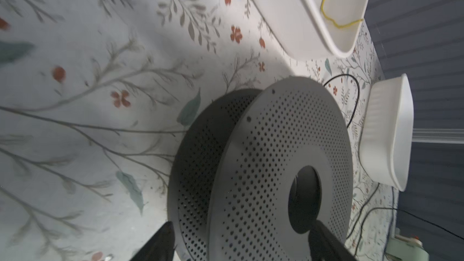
Q: gripper pushed 18 millimeters where it points... still short of the perforated grey plastic spool @ 263,175? (Y/N)
A: Y
Q: Sideways move to line up with the perforated grey plastic spool @ 263,175, please. No need to be exact.
A: 16 millimeters right
